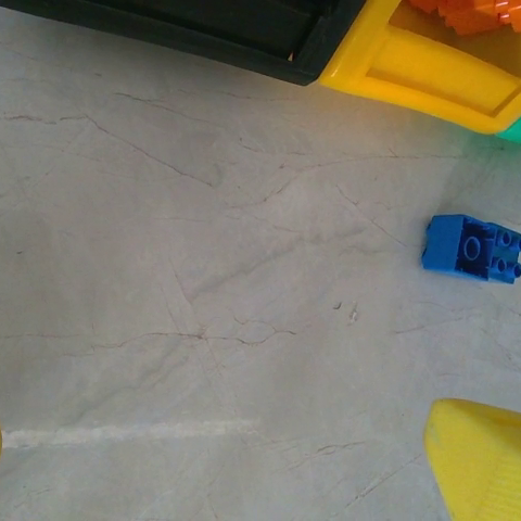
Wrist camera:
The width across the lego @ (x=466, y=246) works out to 3.2 centimeters.
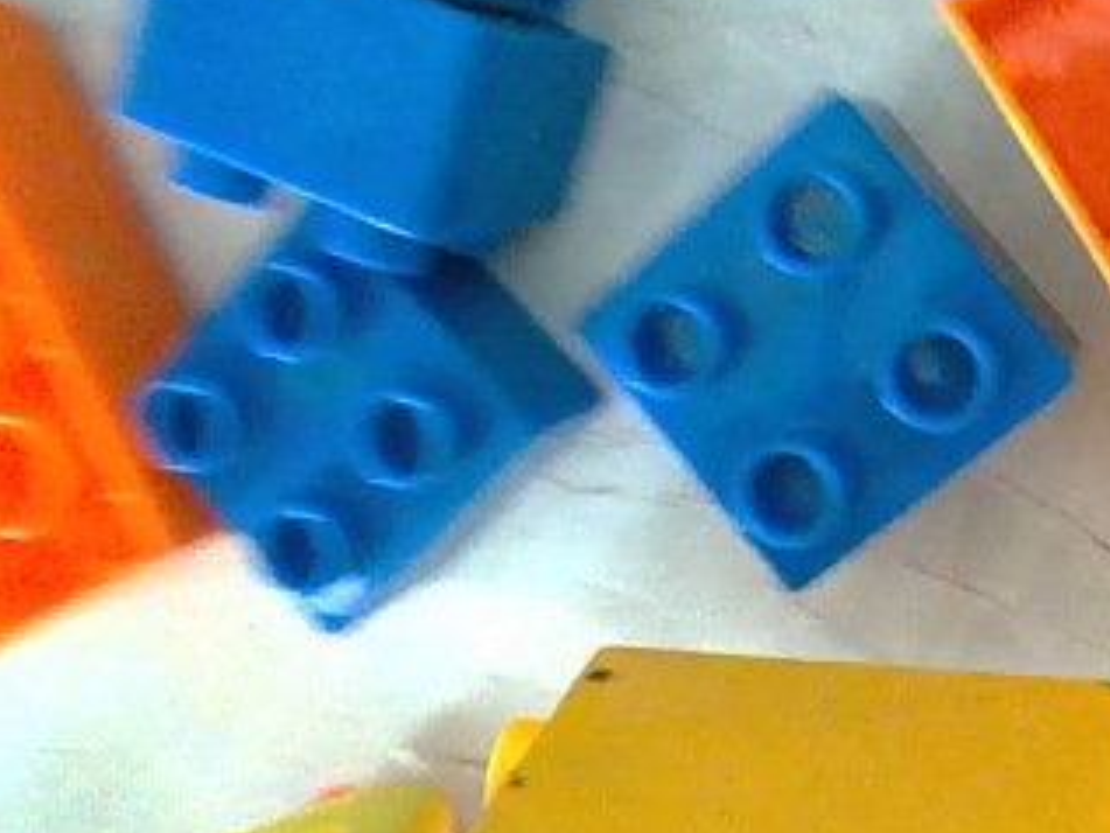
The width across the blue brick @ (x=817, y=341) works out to 3.0 centimeters.
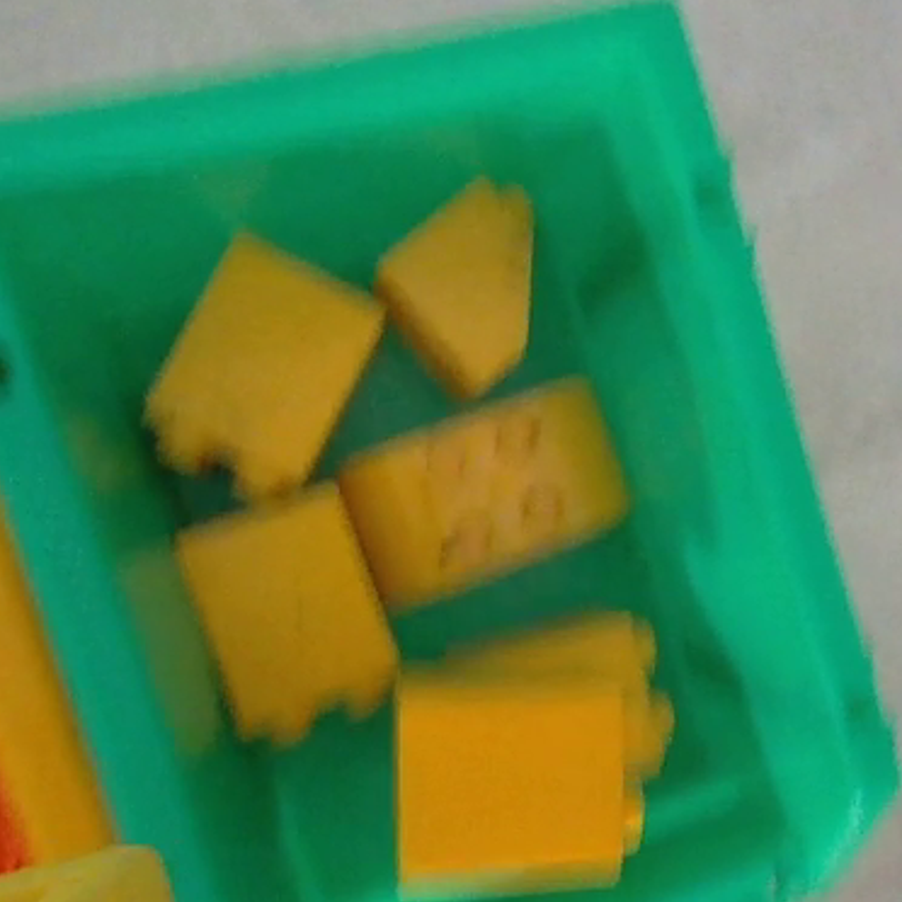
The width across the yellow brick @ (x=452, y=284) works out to 3.5 centimeters.
